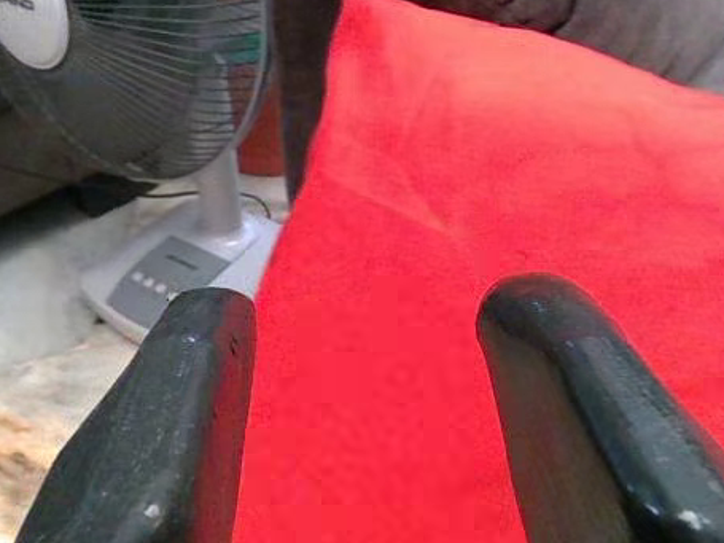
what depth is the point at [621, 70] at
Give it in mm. 264mm or so.
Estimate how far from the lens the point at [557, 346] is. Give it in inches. Its depth is about 3.0in.
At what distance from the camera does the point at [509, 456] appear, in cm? It's about 10.0cm away.
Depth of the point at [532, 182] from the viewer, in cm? It's about 24.4cm away.
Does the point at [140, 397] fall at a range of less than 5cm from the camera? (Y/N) N.
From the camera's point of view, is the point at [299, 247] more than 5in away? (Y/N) Y.
